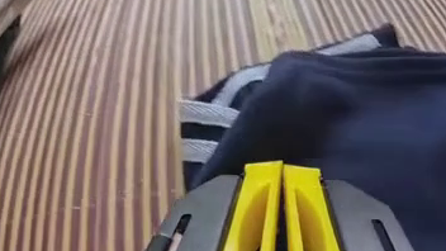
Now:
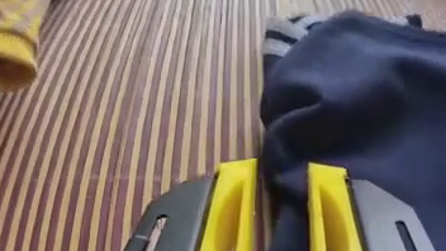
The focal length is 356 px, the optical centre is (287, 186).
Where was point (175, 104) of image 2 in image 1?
[146, 212]
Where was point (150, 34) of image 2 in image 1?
[107, 112]
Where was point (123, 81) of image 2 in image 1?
[84, 188]
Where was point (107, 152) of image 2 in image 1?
out of view
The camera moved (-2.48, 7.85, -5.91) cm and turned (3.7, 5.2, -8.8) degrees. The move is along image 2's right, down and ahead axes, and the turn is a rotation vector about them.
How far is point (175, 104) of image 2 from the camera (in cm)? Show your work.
Match in image 1: (146, 212)
Lens distortion: too large to triangulate
Depth ≈ 26.7 cm
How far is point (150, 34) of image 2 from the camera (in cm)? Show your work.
Match in image 1: (107, 112)
Lens distortion: too large to triangulate
Depth ≈ 30.4 cm
